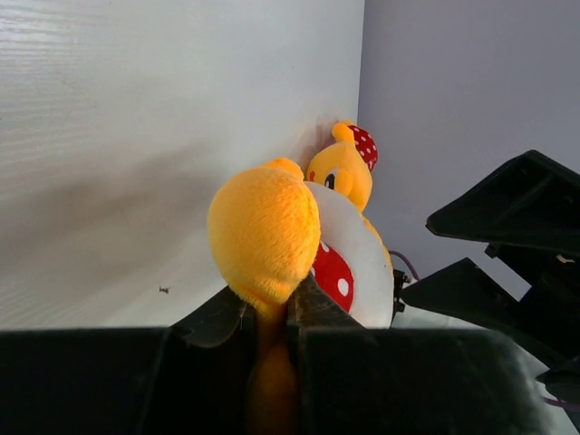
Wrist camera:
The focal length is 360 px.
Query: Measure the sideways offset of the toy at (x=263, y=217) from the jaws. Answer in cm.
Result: 0.2 centimeters left
